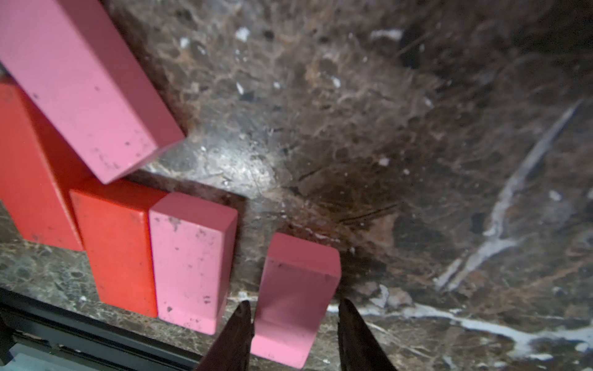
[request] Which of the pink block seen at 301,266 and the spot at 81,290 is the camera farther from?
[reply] the spot at 81,290
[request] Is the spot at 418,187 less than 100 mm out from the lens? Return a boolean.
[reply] true
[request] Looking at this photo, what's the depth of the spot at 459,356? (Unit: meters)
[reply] 0.106 m
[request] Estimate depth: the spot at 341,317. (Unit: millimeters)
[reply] 85 mm
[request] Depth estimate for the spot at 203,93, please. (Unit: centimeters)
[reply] 7.0 cm
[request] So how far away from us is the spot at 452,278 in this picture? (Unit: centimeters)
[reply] 8.7 cm
